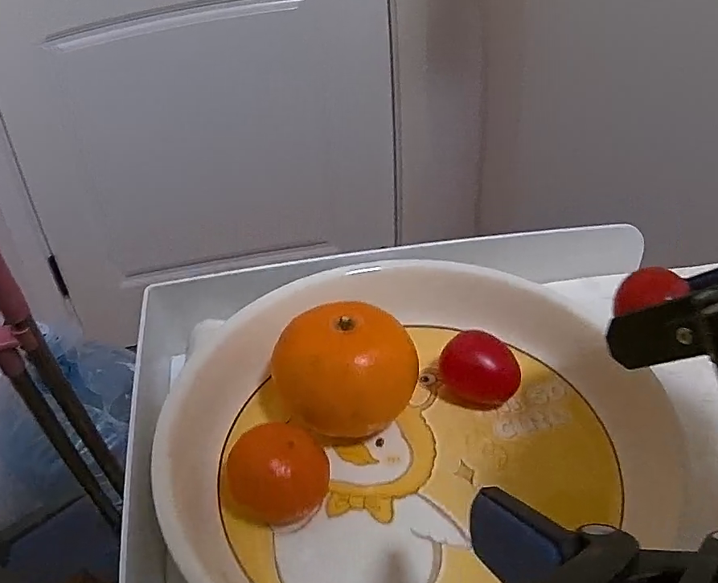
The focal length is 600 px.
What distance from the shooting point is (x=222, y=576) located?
0.570ft

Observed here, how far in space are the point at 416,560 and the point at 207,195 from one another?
42.43 inches

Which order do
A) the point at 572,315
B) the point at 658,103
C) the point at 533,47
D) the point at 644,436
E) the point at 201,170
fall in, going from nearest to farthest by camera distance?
the point at 644,436 < the point at 572,315 < the point at 658,103 < the point at 533,47 < the point at 201,170

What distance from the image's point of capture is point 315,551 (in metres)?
0.198

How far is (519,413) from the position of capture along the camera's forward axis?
24.9cm

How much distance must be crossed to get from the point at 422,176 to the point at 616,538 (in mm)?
1212

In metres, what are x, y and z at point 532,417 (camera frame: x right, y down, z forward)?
(0.075, 0.052, 0.246)

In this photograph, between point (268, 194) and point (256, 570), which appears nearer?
point (256, 570)

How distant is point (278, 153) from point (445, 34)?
0.406m

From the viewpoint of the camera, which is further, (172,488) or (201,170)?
(201,170)

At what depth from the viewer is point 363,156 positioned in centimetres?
120.9

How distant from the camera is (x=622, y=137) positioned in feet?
2.454

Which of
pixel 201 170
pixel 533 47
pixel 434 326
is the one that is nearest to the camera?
pixel 434 326

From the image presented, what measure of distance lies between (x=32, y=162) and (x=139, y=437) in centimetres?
104.6

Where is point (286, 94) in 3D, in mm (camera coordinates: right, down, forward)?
(-129, -375, 1093)

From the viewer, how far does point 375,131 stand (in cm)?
117.8

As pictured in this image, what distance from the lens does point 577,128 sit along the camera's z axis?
0.859 m

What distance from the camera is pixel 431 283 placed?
0.935 feet

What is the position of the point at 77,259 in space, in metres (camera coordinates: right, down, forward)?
(-0.598, -0.080, 1.191)

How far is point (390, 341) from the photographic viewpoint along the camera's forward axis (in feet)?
0.753

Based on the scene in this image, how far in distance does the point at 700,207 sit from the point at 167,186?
947mm

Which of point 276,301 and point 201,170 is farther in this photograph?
point 201,170

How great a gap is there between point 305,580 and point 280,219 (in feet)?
3.630
